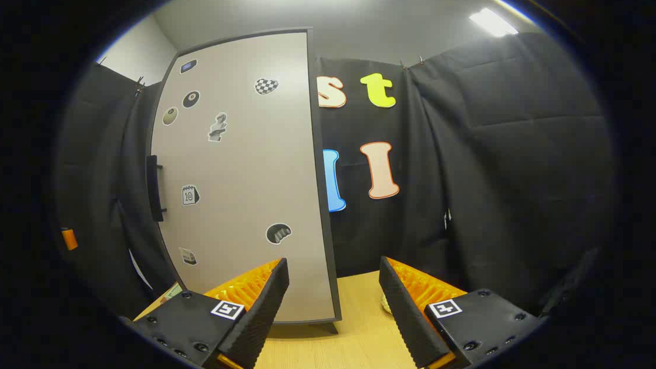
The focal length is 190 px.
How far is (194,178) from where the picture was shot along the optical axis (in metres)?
0.294

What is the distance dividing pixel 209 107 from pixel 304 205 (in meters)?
0.291

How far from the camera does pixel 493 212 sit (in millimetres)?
510

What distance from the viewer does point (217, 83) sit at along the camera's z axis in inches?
11.28

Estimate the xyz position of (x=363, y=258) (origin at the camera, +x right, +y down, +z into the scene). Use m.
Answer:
(0.202, 0.478, 0.985)

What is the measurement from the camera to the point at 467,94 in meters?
0.535

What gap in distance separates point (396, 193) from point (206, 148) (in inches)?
34.74

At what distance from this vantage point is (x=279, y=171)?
318mm

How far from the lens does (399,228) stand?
2.967ft

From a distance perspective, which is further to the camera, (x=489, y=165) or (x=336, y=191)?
(x=336, y=191)

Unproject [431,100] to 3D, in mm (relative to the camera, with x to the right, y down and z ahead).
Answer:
(500, -461, 724)

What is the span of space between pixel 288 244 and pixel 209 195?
18.1cm

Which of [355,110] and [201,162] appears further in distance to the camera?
[355,110]

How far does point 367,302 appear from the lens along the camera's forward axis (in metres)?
0.576

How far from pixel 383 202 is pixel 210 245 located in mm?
828

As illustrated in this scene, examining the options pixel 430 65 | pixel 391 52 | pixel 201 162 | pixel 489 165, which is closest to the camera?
pixel 201 162

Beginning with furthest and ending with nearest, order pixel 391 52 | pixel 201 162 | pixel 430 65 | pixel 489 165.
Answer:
pixel 391 52 > pixel 430 65 > pixel 489 165 > pixel 201 162

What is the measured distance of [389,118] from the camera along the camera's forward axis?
92.1 centimetres

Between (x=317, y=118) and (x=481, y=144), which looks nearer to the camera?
(x=317, y=118)

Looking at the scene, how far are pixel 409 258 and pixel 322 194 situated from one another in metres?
0.737

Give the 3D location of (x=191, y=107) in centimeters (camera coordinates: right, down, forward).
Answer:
(-28.4, -18.1, 28.2)

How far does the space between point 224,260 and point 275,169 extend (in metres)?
0.236

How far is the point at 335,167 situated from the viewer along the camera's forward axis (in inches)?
36.39
